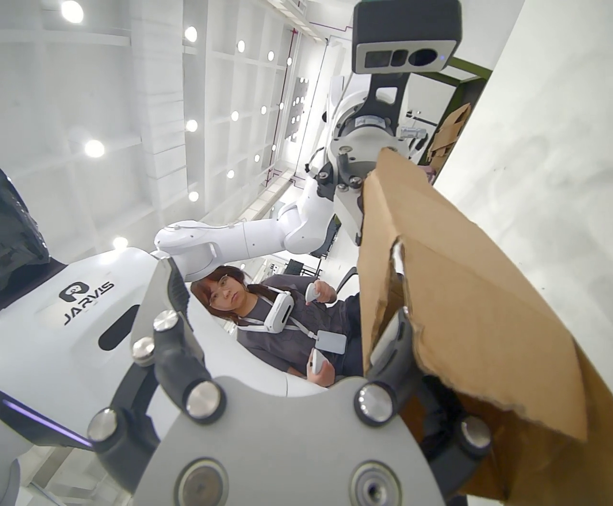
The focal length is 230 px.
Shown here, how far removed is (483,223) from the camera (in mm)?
326

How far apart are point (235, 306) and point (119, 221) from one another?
161.82 inches

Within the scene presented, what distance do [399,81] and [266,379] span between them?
1.425ft

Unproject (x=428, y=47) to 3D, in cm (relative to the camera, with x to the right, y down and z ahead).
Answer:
(8.3, -12.3, 13.4)

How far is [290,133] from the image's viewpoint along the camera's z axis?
659.9 centimetres

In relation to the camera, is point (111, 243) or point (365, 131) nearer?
point (365, 131)

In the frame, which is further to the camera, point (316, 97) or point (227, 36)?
point (316, 97)

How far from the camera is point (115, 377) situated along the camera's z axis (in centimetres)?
27.3

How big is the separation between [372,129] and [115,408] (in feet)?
0.819

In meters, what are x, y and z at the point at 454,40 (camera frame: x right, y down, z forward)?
(0.095, -0.122, 0.125)

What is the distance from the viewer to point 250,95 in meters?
5.291

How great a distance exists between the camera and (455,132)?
72.3 cm

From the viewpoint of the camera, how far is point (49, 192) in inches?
111.31

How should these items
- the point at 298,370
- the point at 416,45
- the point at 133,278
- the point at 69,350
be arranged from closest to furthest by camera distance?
the point at 416,45 < the point at 69,350 < the point at 133,278 < the point at 298,370

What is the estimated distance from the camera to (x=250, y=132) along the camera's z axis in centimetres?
581.7

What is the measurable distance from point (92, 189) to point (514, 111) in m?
4.655

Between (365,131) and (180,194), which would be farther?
(180,194)

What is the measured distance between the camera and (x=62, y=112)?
2697 millimetres

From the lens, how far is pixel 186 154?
4511mm

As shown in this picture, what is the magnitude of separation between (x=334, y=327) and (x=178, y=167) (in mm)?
4606

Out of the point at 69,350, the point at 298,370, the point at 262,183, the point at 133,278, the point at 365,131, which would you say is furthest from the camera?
the point at 262,183

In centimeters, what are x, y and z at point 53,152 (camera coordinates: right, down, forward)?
(-313.0, -116.9, 272.7)

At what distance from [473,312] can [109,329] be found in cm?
38.5
